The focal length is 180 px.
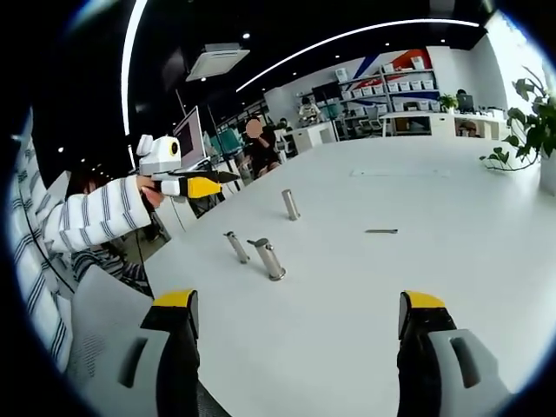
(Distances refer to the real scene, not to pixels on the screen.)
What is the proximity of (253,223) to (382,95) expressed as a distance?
525.9cm

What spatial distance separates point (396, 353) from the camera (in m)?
0.112

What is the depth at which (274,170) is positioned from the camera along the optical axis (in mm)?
862

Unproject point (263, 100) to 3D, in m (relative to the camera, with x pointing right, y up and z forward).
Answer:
(-0.916, 3.846, 5.426)

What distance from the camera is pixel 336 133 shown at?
3.814m

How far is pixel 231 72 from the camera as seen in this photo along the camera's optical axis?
327.5 centimetres

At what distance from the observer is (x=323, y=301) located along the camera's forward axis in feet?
0.656

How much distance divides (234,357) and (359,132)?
5.322 meters

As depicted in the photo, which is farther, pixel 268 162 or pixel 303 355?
pixel 268 162

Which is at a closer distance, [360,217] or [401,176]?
[360,217]

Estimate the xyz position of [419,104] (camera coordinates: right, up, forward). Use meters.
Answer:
(3.259, 2.733, 3.199)

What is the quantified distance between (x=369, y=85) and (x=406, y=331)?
5638 mm

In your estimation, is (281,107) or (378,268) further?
(281,107)

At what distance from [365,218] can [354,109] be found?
544.6 cm

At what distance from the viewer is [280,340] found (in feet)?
0.546

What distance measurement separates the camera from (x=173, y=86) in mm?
473

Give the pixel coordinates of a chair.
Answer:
[96, 322]

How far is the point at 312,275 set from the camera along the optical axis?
9.53 inches
